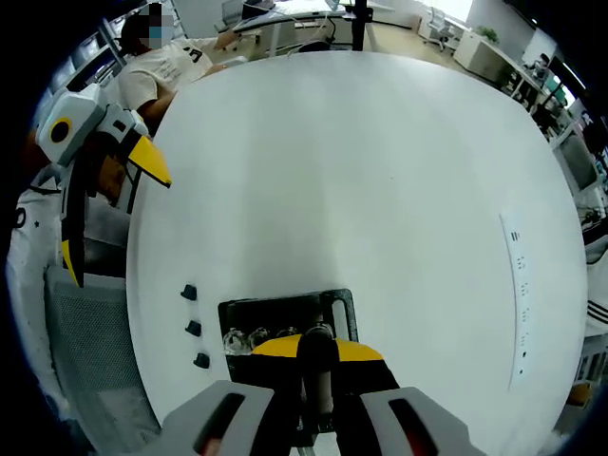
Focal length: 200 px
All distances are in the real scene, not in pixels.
As the crow flies, pixel 470,137 to pixel 413,171 is eighteen centimetres.
A straight line from pixel 183,330 to pixel 322,261 would be nineteen centimetres long.
Seen from the camera, pixel 204,237 lies at a depth of twenty-two centimetres.
Pixel 359,285 is at a depth of twenty centimetres.
The range from the camera to pixel 183,330 is nineteen centimetres.
In camera coordinates, pixel 415,231 has a depth of twenty-one centimetres.
The camera sees pixel 322,261 at a depth of twenty centimetres.
From the look of it, pixel 413,171 is twenty-three centimetres from the camera.
